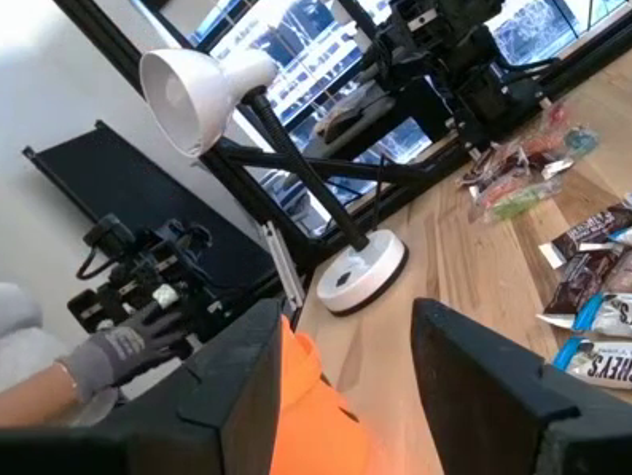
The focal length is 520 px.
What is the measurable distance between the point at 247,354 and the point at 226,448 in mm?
20

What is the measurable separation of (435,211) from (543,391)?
64.2cm

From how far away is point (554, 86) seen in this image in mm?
706

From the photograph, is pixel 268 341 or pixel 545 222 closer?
pixel 268 341

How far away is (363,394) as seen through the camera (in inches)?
18.98

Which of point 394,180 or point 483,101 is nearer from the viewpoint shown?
point 483,101

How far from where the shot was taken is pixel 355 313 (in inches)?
24.91

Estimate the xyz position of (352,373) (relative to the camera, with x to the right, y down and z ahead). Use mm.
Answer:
(37, 137, 528)

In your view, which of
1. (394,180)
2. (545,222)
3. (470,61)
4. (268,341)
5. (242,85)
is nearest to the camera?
(268,341)

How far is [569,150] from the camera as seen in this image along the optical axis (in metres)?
0.548

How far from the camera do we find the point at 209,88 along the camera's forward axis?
1.782ft

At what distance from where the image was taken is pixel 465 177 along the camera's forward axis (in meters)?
0.693

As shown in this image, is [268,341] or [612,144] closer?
[268,341]

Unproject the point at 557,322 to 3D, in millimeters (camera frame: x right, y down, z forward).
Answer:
(163, 57, 355)

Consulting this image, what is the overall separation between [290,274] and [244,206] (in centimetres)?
14.0

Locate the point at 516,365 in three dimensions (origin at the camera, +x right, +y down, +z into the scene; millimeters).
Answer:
(29, 19, 76)

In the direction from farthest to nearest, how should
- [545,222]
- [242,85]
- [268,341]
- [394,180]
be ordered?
[394,180] > [242,85] > [545,222] > [268,341]

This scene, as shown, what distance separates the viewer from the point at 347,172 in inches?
30.82

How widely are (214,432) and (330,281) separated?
0.656m

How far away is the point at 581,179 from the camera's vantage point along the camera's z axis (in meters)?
0.485

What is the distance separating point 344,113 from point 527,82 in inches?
28.72

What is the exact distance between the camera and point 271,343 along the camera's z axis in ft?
0.284

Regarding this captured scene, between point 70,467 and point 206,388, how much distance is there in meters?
0.033
